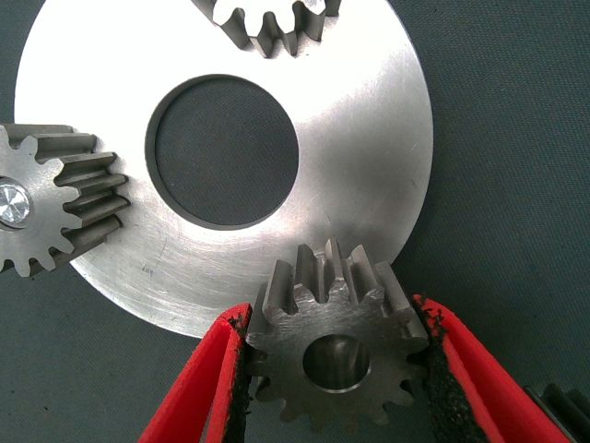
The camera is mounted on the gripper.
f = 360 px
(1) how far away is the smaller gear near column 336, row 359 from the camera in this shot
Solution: roughly 3.3 inches
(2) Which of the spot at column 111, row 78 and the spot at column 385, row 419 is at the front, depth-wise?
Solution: the spot at column 385, row 419
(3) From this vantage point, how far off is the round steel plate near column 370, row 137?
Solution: roughly 4.5 inches
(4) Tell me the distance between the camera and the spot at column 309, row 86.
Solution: roughly 4.3 inches
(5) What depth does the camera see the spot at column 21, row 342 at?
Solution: roughly 5.6 inches
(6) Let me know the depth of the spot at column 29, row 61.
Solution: roughly 4.3 inches
